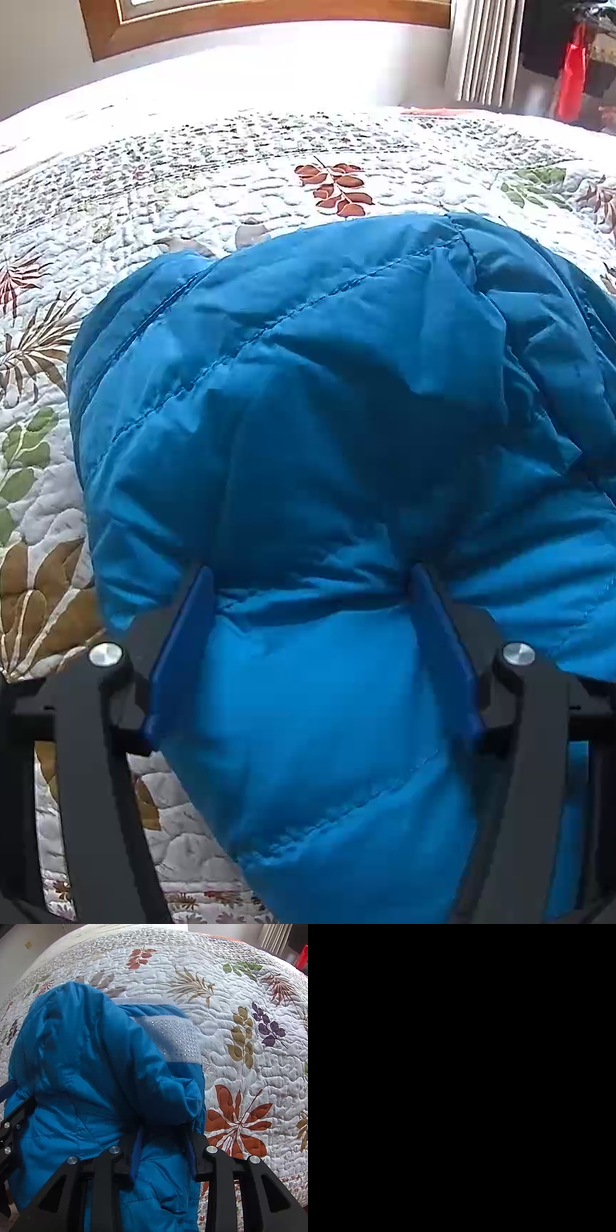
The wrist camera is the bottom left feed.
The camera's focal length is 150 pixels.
> In this photo, does the floral quilt at pixel (259,1043) lie less than 10 cm from the point the shot was taken from?
No
> In this photo, does the surface at (77,1185) lie less than 9 cm from the point the shot was taken from?
Yes
> In this photo, does the surface at (231,1014) lie less than 30 cm from the point the shot was taken from?
Yes
> In this photo, does the surface at (67,1046) lie less than 13 cm from the point the shot was taken from?
Yes
> In this photo, does the surface at (42,1039) lie less than 15 cm from the point the shot was taken from?
Yes
> In this photo, does the surface at (171,1157) lie less than 20 cm from the point the shot was taken from?
Yes
